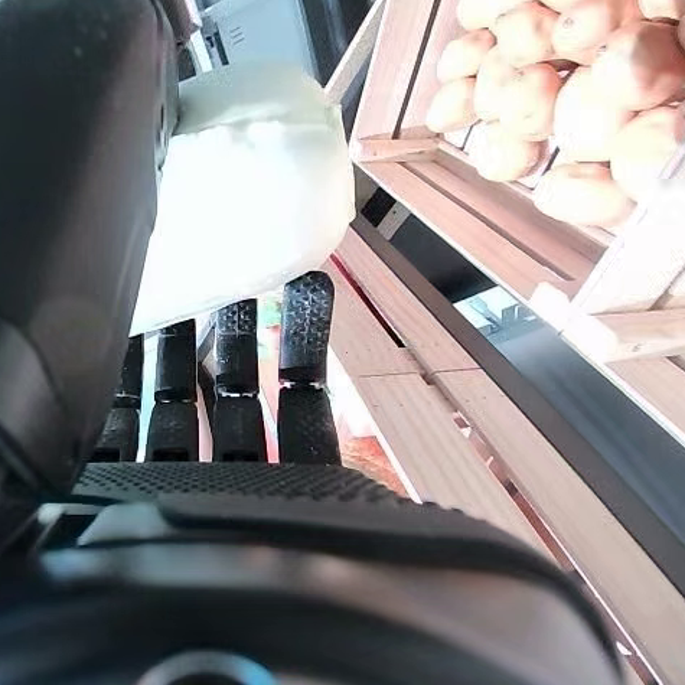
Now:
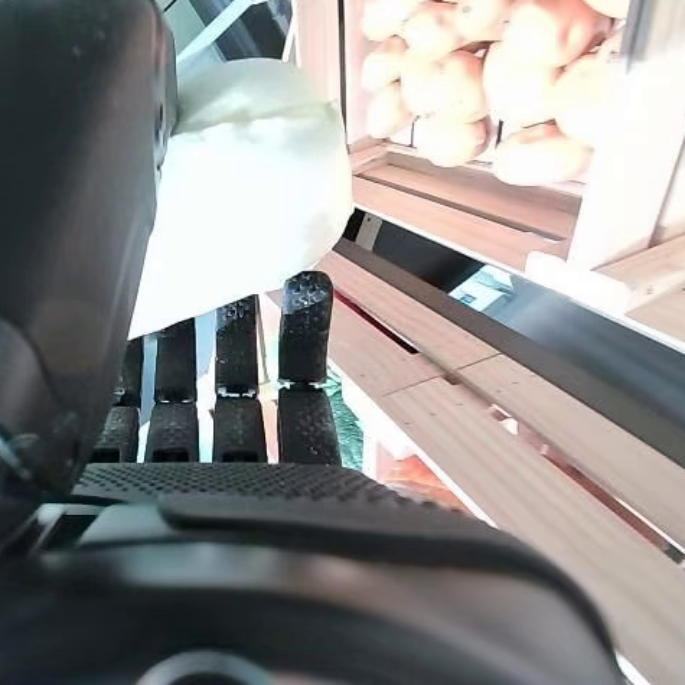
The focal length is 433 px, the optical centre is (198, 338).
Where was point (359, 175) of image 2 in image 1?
[403, 163]
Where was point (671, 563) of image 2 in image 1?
hidden
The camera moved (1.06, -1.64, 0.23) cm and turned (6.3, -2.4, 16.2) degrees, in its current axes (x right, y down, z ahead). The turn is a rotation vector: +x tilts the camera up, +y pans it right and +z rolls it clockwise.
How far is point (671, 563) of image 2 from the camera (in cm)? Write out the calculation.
Same point in image 1: hidden, so can't triangulate
Depth by eye: about 21.2 cm
